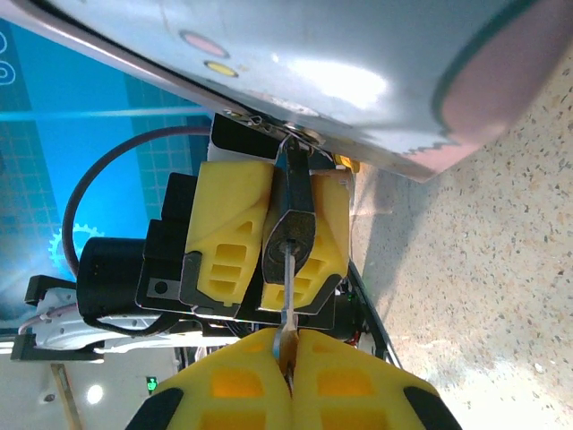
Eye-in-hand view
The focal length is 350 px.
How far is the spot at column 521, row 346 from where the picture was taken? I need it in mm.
167 mm
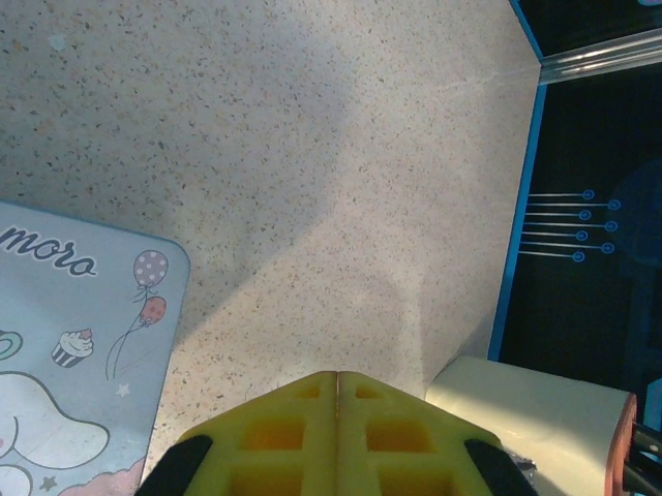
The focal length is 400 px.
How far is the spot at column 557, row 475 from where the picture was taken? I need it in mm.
402 mm
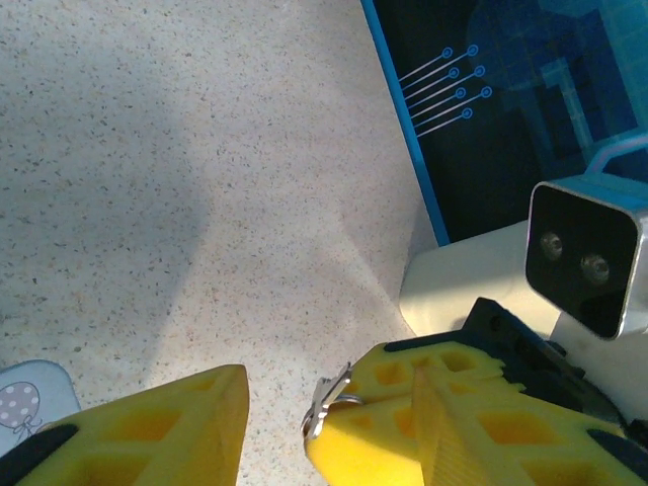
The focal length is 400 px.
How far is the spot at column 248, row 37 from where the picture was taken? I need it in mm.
433 mm
